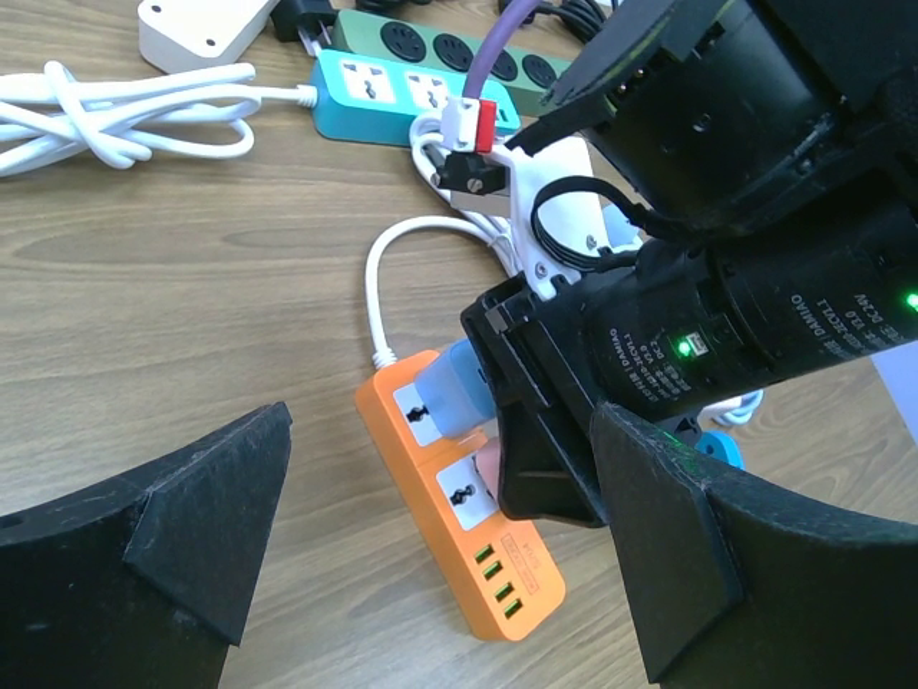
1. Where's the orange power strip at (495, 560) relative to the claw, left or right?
right
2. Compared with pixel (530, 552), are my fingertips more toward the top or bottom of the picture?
top
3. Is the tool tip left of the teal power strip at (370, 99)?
no
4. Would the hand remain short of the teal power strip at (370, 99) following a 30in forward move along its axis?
no
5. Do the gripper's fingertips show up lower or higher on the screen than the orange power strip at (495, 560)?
higher
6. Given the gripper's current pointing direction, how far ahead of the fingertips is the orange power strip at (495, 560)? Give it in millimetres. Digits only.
18
